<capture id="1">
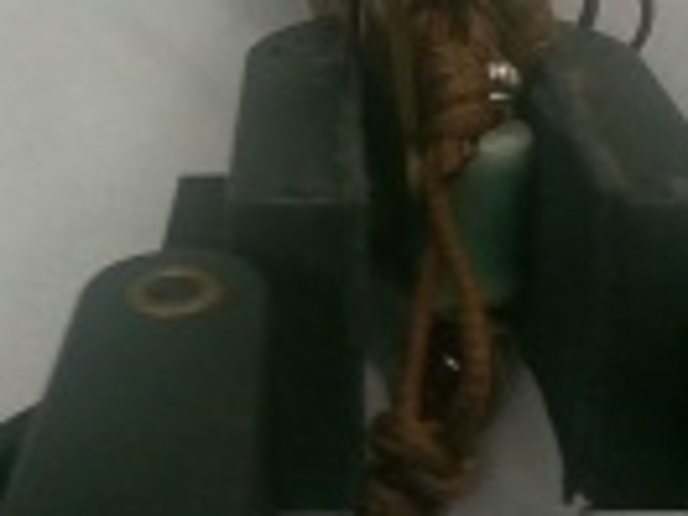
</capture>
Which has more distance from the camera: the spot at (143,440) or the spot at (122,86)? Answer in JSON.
{"result": "spot at (122,86)"}
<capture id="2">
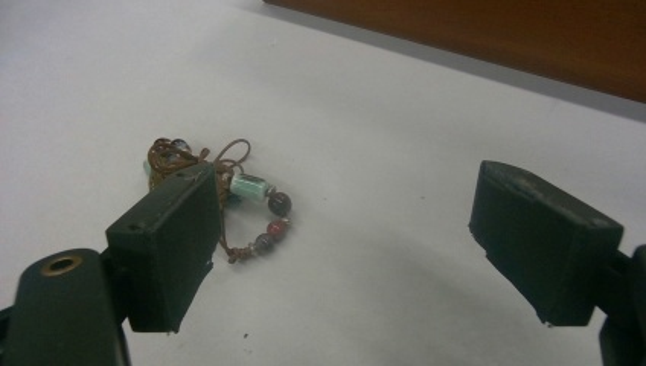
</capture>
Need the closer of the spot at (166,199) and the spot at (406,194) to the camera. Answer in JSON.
{"result": "spot at (166,199)"}
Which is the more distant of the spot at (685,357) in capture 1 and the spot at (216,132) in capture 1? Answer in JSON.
{"result": "spot at (216,132) in capture 1"}
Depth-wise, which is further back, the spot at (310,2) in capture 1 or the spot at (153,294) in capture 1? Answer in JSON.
{"result": "spot at (310,2) in capture 1"}
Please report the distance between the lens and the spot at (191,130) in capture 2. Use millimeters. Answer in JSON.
{"result_mm": 180}
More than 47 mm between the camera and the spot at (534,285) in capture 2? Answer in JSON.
{"result": true}
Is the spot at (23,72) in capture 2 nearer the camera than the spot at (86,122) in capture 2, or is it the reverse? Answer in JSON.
{"result": "spot at (86,122) in capture 2"}
